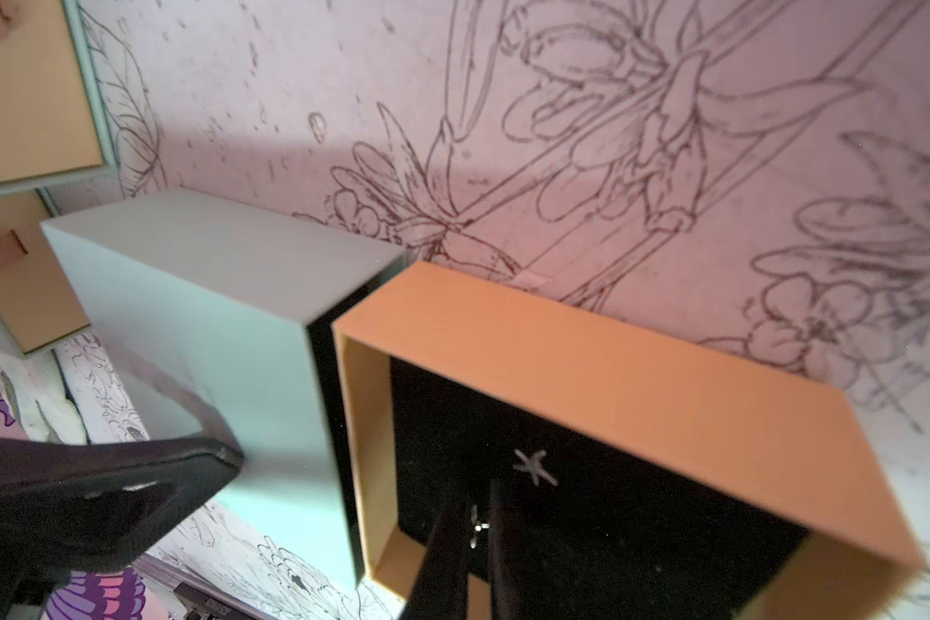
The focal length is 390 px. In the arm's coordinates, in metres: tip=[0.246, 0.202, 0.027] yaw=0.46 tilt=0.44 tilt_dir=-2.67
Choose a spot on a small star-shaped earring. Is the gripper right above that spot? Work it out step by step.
Small star-shaped earring: pixel (530, 466)
Spot straight below the gripper: (479, 503)
Offset right in the picture ≈ 0.011 m
Offset up in the picture ≈ 0.018 m
Picture right, in the arm's axes = (cos(yaw), sin(yaw)) = (cos(0.46), sin(0.46)) = (0.896, 0.444)
Picture up, in the arm's axes = (-sin(yaw), cos(yaw)) = (-0.444, 0.896)
Move = offset right × picture right + offset up × picture up = 0.011 × (0.896, 0.444) + 0.018 × (-0.444, 0.896) = (0.002, 0.021) m
Target = tip + move = (0.246, 0.202) + (0.002, 0.021) = (0.248, 0.223) m
Distance to move = √(0.002² + 0.021²) = 0.021 m
Lined up (within 0.02 m)? 0.021 ≥ 0.02, so no
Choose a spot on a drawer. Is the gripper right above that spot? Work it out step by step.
Drawer: pixel (23, 130)
Spot straight below the gripper: (479, 503)
Offset right in the picture ≈ -0.150 m
Offset up in the picture ≈ 0.074 m
Picture right, in the arm's axes = (cos(yaw), sin(yaw)) = (cos(0.46), sin(0.46)) = (0.896, 0.444)
Picture up, in the arm's axes = (-sin(yaw), cos(yaw)) = (-0.444, 0.896)
Move = offset right × picture right + offset up × picture up = -0.150 × (0.896, 0.444) + 0.074 × (-0.444, 0.896) = (-0.167, 0.000) m
Target = tip + move = (0.246, 0.202) + (-0.167, 0.000) = (0.079, 0.202) m
Distance to move = √((-0.167)² + 0.000²) = 0.167 m
Lined up (within 0.02 m)? 0.167 ≥ 0.02, so no
